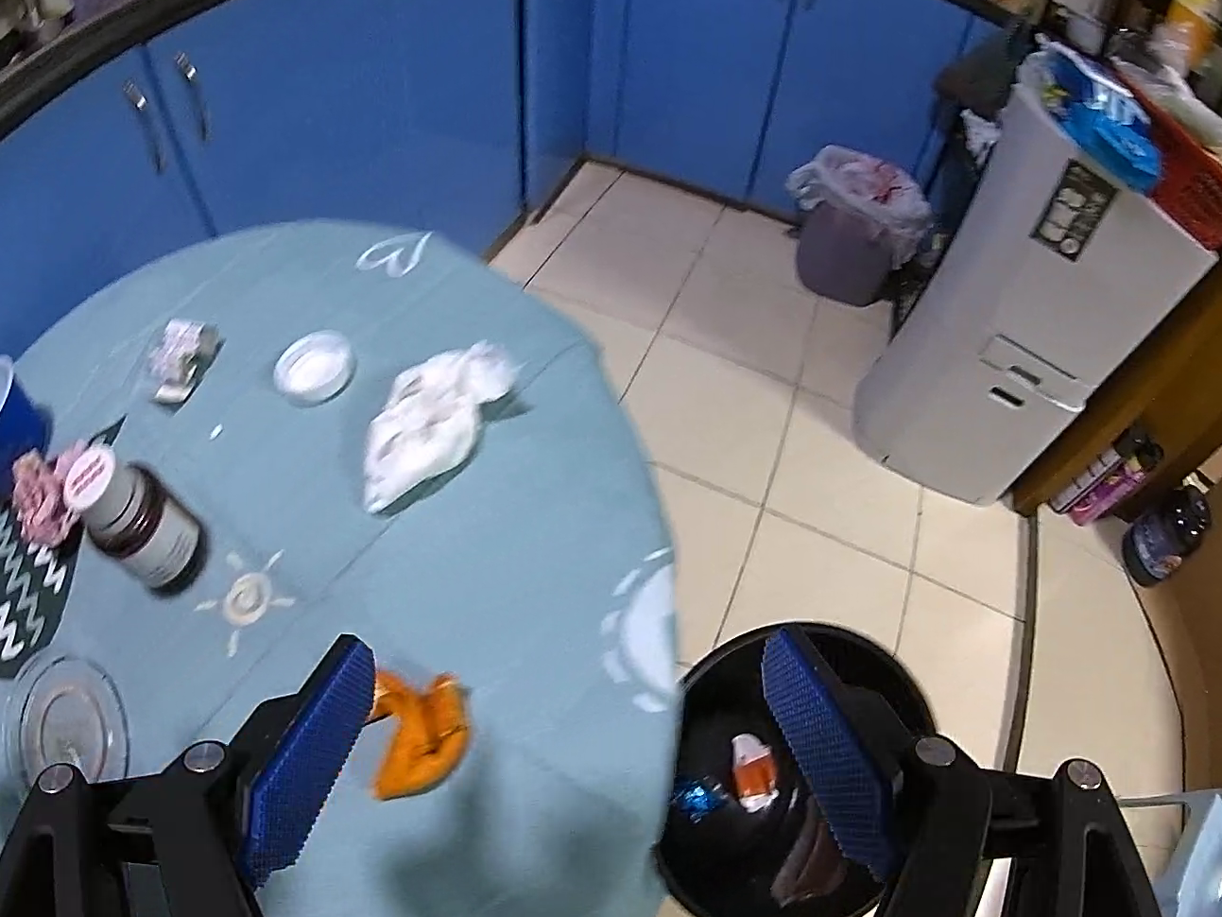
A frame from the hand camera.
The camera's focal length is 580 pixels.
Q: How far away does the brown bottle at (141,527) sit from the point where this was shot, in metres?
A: ~0.189 m.
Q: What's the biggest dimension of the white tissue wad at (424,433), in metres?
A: ~0.091 m.
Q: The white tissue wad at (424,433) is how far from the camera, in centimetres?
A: ~24.4 cm.
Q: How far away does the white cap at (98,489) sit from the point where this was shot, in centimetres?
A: ~17.0 cm.
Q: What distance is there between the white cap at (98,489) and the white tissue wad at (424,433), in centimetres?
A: ~14.2 cm.
